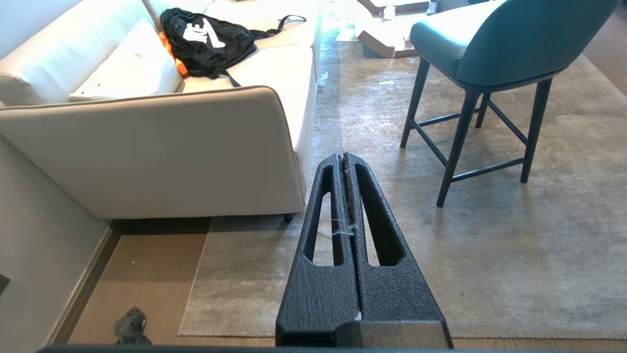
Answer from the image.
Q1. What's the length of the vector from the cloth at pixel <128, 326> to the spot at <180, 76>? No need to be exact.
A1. It comes to 0.9 m.

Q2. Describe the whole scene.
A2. A black two-fingered gripper points into a room with a grey-brown rug over a wooden-looking floor. On the left is a cream sofa with a pillow and a black cloth item with a white print on it, and a small dark item lies on the floor near the wall. A teal high chair stands on the right, with some open boxes behind it.

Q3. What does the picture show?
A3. A black gripper is held over a room with a pale sofa, a tall teal chair and a worn-looking rug.

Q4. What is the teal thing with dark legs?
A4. It is a tall chair, like a bar stool with a backrest.

